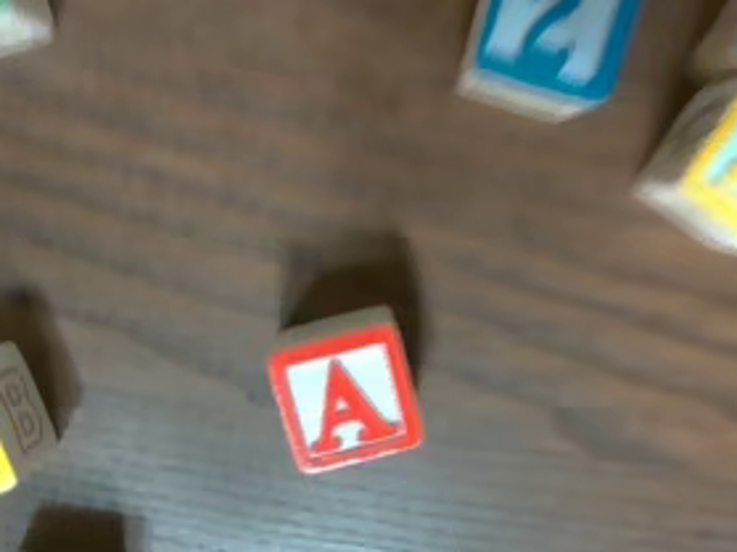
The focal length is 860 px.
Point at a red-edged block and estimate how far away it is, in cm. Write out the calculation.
Pixel: (344, 389)
Opposite edges: (282, 407), (410, 375)
Apparent span = sqrt((410 - 282)^2 + (407 - 375)^2) = 132 px
Physical span: about 2.9 cm
Distance = focal length * physical span / apparent span = 860 * 2.9 / 132 = 18.9 cm
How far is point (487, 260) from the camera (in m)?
0.216
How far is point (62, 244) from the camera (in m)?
0.213
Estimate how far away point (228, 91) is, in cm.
20.6
